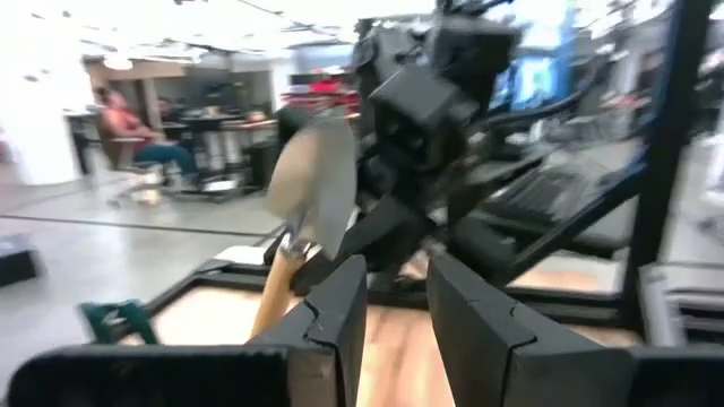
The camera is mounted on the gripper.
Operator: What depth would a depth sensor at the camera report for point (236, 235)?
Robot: About 3.260 m from the camera.
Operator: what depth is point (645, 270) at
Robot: I'd estimate 0.487 m.
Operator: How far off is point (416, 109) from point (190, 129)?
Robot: Somewhere around 4.624 m.
